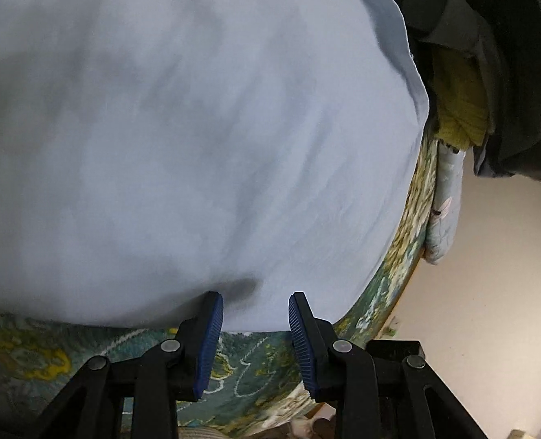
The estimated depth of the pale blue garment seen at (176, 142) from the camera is 8.4 centimeters.
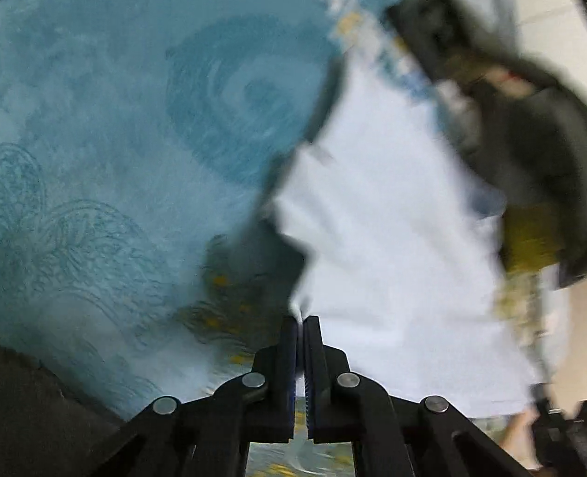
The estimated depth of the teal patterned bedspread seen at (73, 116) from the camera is 13.5 centimeters.
